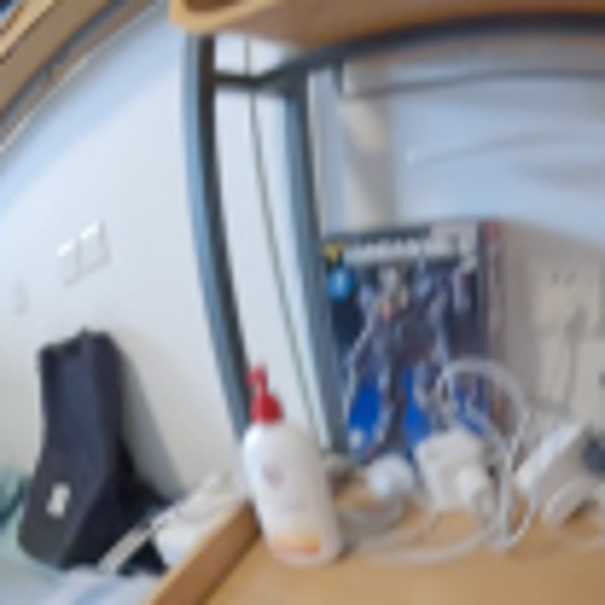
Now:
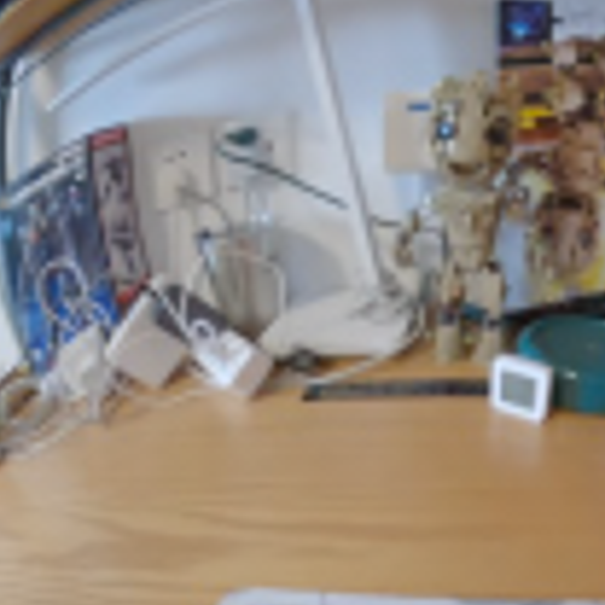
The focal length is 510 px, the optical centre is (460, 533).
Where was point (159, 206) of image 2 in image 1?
[537, 325]
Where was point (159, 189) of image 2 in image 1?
[541, 307]
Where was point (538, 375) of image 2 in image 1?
out of view
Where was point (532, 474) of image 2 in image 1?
out of view
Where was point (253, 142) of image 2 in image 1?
out of view
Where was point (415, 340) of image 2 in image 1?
out of view
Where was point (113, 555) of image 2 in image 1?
out of view
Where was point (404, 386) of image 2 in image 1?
out of view
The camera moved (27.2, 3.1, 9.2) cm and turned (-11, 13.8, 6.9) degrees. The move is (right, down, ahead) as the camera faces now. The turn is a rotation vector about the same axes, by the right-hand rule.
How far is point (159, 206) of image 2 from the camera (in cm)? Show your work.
Match in image 1: (537, 325)
Lens distortion: too large to triangulate
Estimated depth ≈ 41.1 cm
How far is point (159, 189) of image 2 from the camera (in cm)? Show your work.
Match in image 1: (541, 307)
Lens distortion: too large to triangulate
Estimated depth ≈ 39.5 cm
